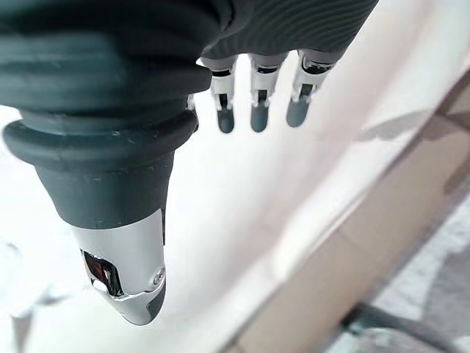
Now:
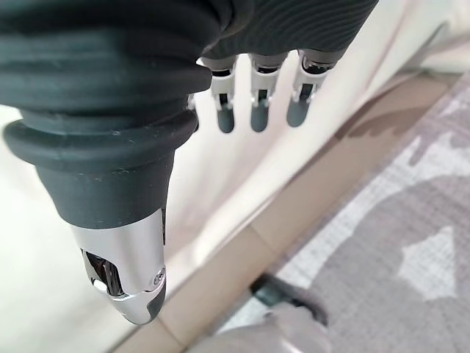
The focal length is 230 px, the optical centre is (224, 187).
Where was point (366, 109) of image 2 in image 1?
[467, 79]
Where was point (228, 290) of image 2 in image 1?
[321, 312]
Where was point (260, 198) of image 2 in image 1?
[349, 192]
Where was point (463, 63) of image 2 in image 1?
out of view
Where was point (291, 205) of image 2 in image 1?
[390, 202]
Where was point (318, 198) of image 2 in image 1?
[426, 191]
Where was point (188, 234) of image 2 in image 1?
[268, 237]
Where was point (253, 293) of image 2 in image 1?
[346, 327]
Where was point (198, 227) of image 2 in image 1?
[279, 228]
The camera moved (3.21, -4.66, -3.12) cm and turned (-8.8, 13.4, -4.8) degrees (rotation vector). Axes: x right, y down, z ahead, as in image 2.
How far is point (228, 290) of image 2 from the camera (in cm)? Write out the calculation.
Same point in image 1: (321, 312)
Lens distortion: small
With the camera's turn undone = (321, 312) rotated by (8.8, -13.4, 4.8) degrees = (250, 268)
Disparity in x = 250 - 228 = 22 px
Pixels from centre = 250 - 224 = 26 px
Depth = (focal length * move right - pixels from centre * move ahead) / disparity = (230 * 3.21 - 26 * (-3.12)) / 22 = (738.3 - (-81.12)) / 22 = 819.42 / 22 = 37.2 cm
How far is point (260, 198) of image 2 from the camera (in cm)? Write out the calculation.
Same point in image 1: (349, 192)
Lens distortion: small
With the camera's turn undone = (349, 192) rotated by (8.8, -13.4, 4.8) degrees = (287, 165)
Disparity in y = 165 - 198 = -33 px
Pixels from centre = 165 - 187 = -22 px
Depth = (focal length * move down - pixels from centre * move ahead) / disparity = (230 * (-4.66) - (-22) * (-3.12)) / (-33) = (-1071.8 - 68.64) / (-33) = -1140.44 / (-33) = 34.6 cm
